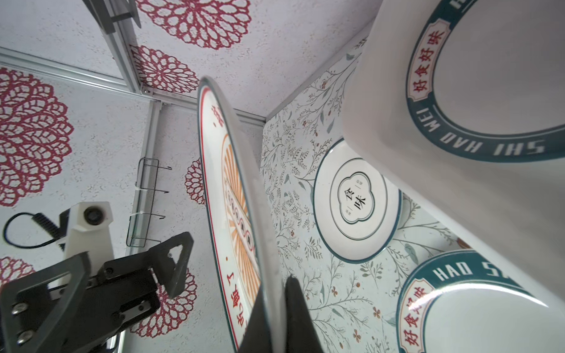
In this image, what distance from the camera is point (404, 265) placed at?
9.88 inches

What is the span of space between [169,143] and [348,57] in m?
0.61

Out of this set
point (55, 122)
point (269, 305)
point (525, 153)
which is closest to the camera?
point (269, 305)

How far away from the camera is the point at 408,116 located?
0.26 meters

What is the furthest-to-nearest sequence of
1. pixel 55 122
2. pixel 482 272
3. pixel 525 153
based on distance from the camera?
pixel 55 122, pixel 482 272, pixel 525 153

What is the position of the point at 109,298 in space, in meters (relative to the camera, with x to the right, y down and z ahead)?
(-0.163, 0.107, 0.194)

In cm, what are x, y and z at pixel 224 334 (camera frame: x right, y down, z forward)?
(-20.4, 52.0, 73.5)

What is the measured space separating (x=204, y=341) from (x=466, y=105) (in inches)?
35.07

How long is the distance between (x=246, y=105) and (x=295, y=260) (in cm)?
52.3

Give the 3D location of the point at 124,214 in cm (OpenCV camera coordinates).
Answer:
(-48.2, 10.9, 62.8)

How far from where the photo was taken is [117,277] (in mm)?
216

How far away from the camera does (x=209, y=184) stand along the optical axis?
0.700ft

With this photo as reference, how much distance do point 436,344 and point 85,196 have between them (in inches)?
32.41

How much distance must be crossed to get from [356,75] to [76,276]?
32.0cm

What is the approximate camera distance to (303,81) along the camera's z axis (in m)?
0.57

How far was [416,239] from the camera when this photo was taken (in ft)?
0.79

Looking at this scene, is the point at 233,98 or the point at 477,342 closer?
the point at 477,342

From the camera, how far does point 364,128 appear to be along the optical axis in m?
0.26

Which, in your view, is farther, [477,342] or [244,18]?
[244,18]

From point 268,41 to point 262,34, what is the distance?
0.02 m

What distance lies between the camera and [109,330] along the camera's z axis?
0.18m

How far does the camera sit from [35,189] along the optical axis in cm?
54.8

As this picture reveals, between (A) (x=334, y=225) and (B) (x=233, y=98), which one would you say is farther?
(B) (x=233, y=98)
